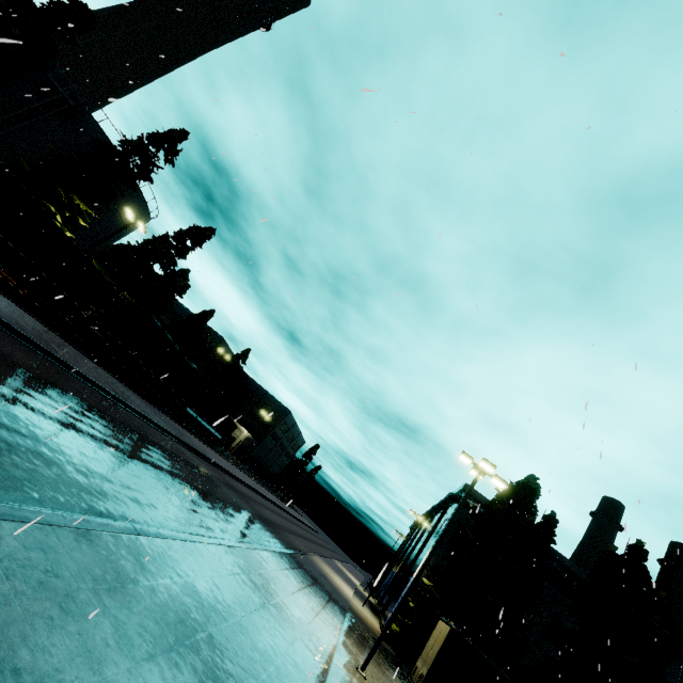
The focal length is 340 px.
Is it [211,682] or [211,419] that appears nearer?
[211,682]

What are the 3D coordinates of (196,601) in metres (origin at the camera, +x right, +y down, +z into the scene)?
(-3.05, 5.47, 7.19)

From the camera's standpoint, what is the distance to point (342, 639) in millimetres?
15703

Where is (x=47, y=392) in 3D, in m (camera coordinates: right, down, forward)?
(-10.00, 1.72, 11.62)

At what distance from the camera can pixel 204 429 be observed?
41.1 m

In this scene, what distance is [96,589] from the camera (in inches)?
198

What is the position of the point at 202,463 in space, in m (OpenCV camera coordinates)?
(-11.20, 9.82, 27.45)

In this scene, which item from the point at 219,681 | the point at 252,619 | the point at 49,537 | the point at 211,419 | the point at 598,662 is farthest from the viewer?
the point at 211,419

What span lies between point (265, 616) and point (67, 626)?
7.14 meters

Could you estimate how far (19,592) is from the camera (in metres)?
3.96

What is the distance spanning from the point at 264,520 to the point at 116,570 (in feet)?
85.5

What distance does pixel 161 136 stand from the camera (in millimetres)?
30875

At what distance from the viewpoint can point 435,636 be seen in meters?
13.7

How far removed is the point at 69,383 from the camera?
14.9 metres

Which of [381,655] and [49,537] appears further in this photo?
[381,655]

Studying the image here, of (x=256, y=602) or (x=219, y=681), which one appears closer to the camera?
(x=219, y=681)

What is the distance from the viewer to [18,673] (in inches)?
127

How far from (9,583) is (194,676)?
307 centimetres

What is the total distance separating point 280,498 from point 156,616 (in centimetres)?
7669

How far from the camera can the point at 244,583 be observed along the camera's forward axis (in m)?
10.6

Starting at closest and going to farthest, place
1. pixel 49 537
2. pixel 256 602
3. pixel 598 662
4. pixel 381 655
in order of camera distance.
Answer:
pixel 49 537
pixel 256 602
pixel 598 662
pixel 381 655

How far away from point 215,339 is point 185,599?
69128mm

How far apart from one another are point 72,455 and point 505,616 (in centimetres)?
2269
